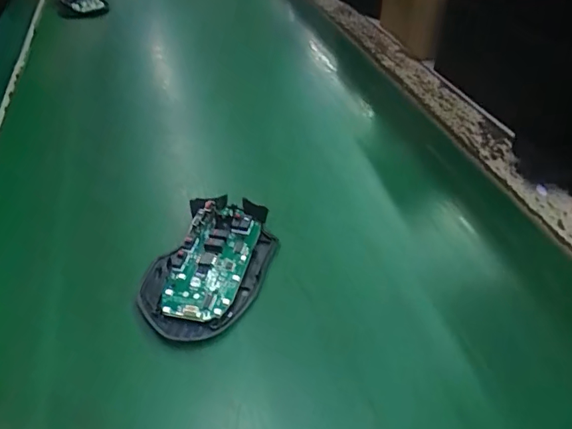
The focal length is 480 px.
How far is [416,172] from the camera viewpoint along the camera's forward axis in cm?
49.6

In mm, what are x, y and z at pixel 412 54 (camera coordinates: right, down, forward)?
(171, -216, 642)

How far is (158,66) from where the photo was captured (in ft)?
5.540

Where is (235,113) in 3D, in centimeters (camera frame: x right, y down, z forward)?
(-15.4, -30.6, 144.6)

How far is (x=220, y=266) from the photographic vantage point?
31.4cm

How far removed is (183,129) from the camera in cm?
159.6

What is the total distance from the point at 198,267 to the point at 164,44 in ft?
5.056

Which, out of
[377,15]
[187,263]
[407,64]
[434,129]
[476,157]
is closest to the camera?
[187,263]

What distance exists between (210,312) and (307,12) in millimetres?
778

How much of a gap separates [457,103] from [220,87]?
1049mm

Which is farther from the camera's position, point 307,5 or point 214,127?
point 214,127

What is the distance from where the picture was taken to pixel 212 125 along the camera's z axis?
152.9 cm

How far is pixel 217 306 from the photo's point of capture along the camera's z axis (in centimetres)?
28.9

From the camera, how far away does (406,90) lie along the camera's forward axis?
56.1cm

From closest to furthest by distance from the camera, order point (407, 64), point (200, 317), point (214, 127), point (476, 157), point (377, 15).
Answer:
point (200, 317) < point (476, 157) < point (407, 64) < point (377, 15) < point (214, 127)

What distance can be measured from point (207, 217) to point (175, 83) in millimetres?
1402

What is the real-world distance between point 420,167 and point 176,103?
1.271 meters

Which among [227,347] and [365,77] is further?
[227,347]

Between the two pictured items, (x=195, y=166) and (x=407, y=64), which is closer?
(x=407, y=64)

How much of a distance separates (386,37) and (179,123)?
3.336ft

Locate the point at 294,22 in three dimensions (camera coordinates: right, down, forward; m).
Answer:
(0.018, -0.406, 1.005)

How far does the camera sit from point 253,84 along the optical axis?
1305 mm

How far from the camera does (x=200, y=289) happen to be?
0.988ft
